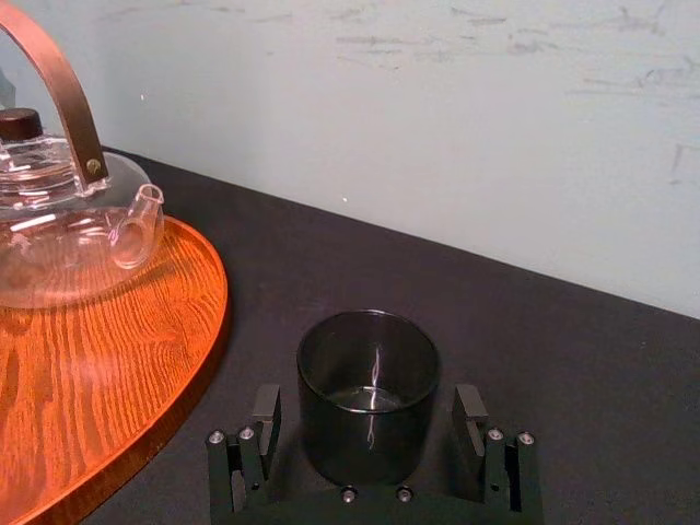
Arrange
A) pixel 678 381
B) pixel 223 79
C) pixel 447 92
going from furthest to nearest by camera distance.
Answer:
1. pixel 223 79
2. pixel 447 92
3. pixel 678 381

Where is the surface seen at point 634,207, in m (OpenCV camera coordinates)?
(0.206, -0.045, 0.312)

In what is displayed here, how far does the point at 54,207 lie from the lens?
27.5cm

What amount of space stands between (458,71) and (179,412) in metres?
0.30

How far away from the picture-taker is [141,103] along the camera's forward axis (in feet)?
1.75

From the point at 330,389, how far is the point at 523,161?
0.759 feet

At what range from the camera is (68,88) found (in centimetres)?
25.1

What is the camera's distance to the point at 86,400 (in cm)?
24.2

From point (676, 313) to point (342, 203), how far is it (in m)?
0.30

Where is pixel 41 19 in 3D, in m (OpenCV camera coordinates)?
(-0.409, -0.329, 0.562)

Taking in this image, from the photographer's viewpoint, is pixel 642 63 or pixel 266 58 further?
pixel 266 58

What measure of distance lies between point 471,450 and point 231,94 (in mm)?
427

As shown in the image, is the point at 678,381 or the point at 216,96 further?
the point at 216,96

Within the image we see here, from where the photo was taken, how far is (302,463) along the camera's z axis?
218 mm

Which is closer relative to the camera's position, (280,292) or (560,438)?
(560,438)

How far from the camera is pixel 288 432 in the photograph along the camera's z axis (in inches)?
9.16

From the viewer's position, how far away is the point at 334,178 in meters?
0.44

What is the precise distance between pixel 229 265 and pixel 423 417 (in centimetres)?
23.0

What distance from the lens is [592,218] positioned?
33.0cm

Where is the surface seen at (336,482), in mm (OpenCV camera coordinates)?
(-8, 103, 207)

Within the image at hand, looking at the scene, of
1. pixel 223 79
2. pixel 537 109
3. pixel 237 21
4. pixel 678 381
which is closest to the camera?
pixel 678 381

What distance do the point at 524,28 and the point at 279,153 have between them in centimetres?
25.8

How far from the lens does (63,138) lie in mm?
302
